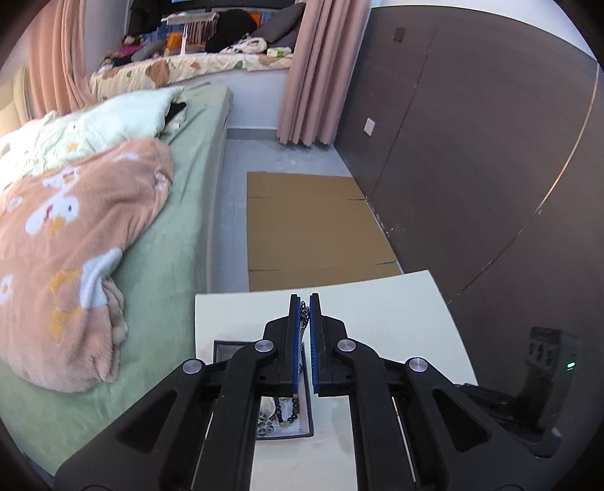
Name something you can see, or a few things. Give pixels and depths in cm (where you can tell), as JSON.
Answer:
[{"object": "peach fleece blanket", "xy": [76, 241]}, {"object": "grey tiled floor", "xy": [261, 155], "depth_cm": 149.0}, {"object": "mint duvet", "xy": [94, 125]}, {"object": "pale switch plate", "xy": [369, 126], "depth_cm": 123.8}, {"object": "bed", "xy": [188, 211], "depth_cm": 44.9}, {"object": "dark brown panelled wall", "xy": [471, 159], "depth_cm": 61.6}]

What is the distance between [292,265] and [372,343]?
0.644 m

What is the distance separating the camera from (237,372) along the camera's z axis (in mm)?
62

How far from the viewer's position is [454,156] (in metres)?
0.690

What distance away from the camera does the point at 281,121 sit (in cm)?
144.6

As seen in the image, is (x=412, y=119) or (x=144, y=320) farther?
(x=412, y=119)

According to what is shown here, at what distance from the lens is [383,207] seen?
117.9 cm

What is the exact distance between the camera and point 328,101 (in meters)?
1.396

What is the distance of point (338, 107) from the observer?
1.422 m

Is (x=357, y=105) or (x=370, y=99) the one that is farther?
(x=357, y=105)

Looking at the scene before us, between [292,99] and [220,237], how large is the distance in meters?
0.986

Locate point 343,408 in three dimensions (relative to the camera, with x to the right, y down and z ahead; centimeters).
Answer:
(5.6, 22.5, 25.4)

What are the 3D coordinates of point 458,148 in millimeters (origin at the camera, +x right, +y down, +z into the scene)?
(577, -348, 667)

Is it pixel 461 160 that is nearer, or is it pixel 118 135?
pixel 118 135

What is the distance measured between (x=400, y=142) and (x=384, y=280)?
873mm

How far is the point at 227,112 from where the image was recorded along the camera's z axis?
3.784 ft

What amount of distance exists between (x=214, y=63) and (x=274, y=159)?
2.691 ft

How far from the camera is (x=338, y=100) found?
1377mm
